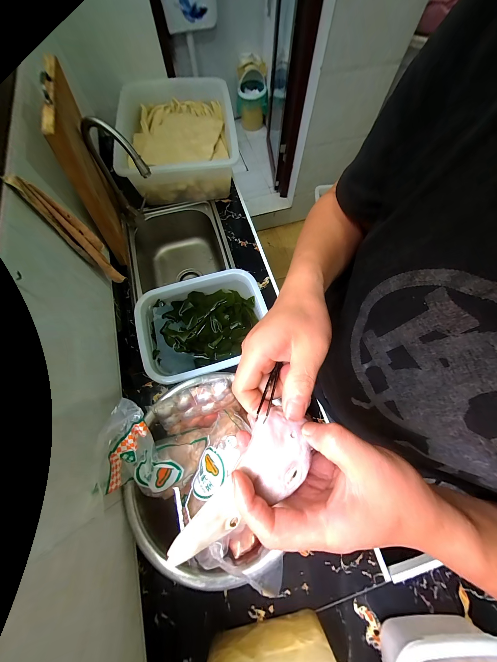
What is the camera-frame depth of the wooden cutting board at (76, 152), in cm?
59.7
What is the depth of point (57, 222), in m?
0.462
